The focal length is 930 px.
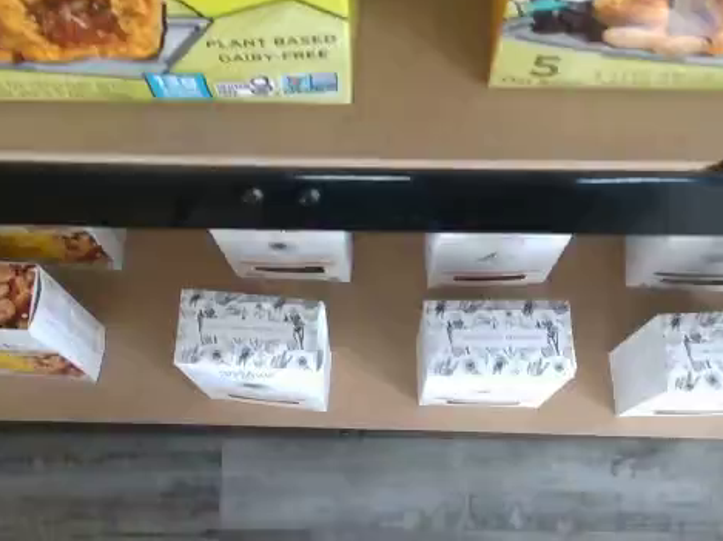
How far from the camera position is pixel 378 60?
32.0 cm

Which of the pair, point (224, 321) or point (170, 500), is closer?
point (224, 321)

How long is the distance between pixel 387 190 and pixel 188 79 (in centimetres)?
7.9

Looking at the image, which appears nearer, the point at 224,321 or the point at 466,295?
the point at 224,321

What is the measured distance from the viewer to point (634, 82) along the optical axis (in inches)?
12.09

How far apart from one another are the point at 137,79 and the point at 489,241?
56.0 cm

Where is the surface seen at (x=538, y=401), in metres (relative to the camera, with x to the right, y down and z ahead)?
(0.170, 0.125, 0.889)

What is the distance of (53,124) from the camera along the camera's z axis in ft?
1.033

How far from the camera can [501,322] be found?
0.773 meters

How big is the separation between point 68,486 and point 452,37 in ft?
2.665

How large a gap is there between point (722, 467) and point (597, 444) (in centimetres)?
12.9

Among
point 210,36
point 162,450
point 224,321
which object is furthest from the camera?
point 162,450

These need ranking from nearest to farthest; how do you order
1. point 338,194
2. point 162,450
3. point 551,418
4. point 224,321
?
point 338,194
point 224,321
point 551,418
point 162,450

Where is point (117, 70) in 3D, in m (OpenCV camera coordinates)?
(-0.076, -0.063, 0.294)

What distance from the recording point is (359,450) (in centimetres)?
99.2

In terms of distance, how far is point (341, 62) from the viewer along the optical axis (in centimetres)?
29.2

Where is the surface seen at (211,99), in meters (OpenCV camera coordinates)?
(-0.050, -0.057, 0.312)

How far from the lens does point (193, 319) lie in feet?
2.553

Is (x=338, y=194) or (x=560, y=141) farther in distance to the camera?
(x=338, y=194)

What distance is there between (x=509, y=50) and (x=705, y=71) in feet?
0.204

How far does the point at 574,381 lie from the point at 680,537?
19.8cm

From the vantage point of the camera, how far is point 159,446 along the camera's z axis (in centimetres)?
99.9

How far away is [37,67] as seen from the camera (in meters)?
0.292
